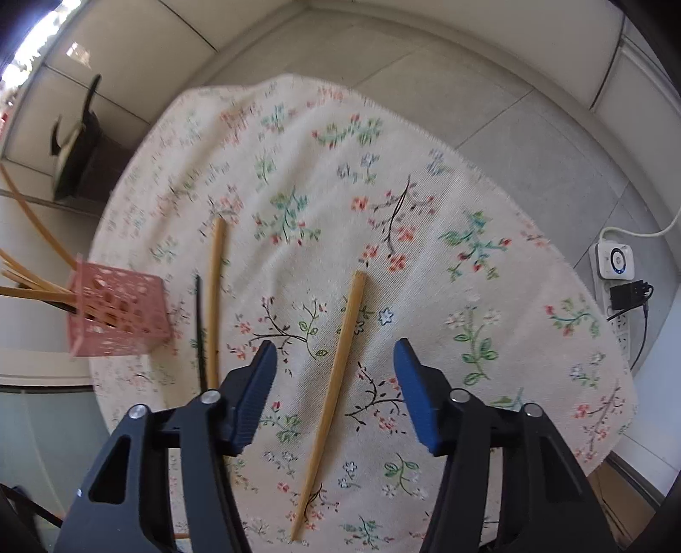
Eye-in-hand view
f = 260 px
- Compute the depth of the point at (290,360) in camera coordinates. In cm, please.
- 16.5 centimeters
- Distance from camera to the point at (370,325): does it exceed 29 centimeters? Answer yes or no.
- no
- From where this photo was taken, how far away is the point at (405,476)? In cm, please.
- 12.8 centimeters
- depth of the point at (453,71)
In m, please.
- 0.409 meters
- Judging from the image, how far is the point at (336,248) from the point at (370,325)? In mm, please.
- 52 millimeters
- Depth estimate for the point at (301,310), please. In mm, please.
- 167 millimeters
